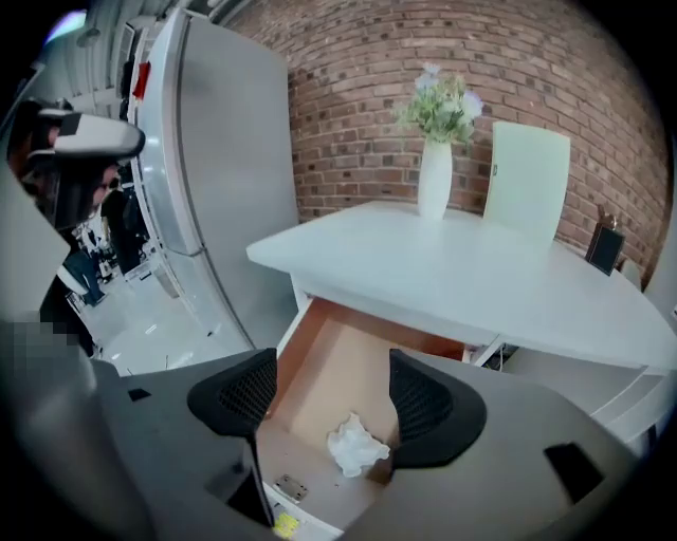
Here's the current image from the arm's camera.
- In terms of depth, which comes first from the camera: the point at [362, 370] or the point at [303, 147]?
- The point at [362, 370].
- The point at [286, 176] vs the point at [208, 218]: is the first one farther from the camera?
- Yes.
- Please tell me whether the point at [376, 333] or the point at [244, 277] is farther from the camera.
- The point at [244, 277].
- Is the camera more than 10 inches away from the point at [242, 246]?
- Yes.
